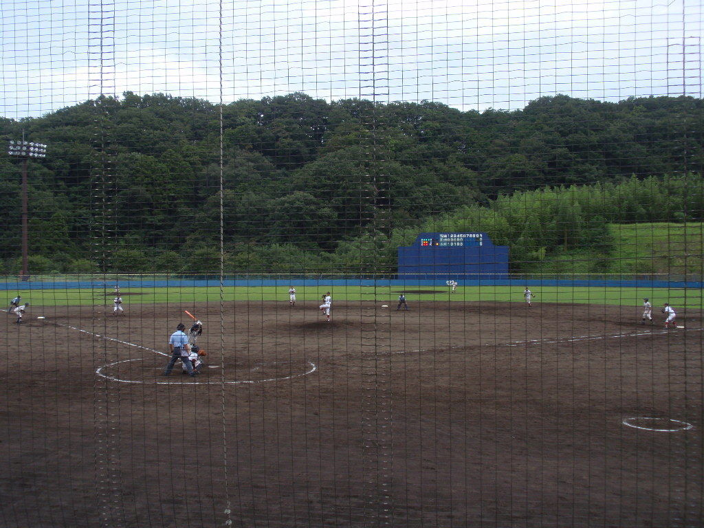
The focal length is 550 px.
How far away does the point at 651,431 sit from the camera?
25.1ft

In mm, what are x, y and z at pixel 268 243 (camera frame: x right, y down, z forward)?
(-825, -207, 5391)

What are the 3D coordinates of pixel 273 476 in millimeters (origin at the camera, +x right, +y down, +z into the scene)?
(-841, 2273, 5832)

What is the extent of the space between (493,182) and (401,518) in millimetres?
3159

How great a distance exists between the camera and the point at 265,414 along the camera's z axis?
351 inches

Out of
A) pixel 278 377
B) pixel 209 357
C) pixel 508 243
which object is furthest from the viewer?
pixel 209 357

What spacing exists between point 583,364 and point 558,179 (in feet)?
31.4

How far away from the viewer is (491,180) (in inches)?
199

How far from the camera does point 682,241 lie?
183 inches

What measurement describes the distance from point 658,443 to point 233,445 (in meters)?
5.61

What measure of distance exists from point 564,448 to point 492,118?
14.9ft

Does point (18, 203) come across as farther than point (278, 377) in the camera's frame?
No

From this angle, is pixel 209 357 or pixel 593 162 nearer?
pixel 593 162

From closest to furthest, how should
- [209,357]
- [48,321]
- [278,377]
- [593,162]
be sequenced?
[593,162] < [278,377] < [209,357] < [48,321]

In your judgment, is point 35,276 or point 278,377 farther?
point 278,377

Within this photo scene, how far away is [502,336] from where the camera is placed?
1794 centimetres

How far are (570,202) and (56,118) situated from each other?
522 centimetres

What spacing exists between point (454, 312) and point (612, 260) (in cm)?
1982

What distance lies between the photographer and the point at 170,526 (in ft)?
15.7

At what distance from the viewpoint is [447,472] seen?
6.14 metres

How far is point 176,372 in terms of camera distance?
41.8 ft

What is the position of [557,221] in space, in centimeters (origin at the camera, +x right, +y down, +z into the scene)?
(197, -41, 524)

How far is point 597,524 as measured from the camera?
471 cm
